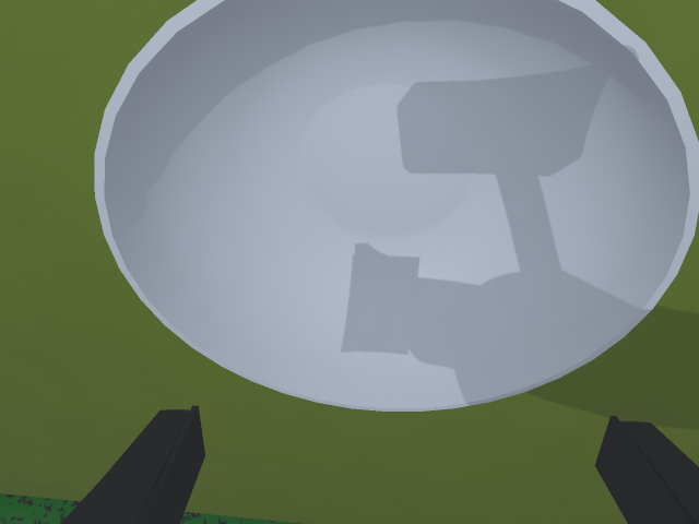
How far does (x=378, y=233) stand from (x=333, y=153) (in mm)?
49

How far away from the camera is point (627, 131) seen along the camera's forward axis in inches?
5.77

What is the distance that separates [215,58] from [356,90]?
2.24 inches

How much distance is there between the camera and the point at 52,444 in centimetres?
46.4

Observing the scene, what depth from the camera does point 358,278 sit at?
0.803 feet

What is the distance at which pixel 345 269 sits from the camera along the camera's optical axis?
0.800 ft

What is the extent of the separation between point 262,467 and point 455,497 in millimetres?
193

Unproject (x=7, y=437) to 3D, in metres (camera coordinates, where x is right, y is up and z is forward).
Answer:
(-0.334, -0.171, 0.461)

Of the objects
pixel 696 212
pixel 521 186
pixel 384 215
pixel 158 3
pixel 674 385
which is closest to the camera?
pixel 696 212

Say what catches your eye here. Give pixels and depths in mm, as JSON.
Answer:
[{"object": "bowl", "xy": [398, 192], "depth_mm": 217}]

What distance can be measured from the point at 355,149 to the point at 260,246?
2.58 inches

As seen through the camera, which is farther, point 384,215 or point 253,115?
point 384,215

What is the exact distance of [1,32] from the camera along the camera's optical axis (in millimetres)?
185

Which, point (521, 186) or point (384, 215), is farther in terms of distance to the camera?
point (384, 215)

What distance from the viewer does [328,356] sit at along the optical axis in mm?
238

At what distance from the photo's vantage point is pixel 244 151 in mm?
198

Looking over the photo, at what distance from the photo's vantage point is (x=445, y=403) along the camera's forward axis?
0.727ft

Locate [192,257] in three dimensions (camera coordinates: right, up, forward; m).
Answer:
(-0.068, 0.002, 0.205)
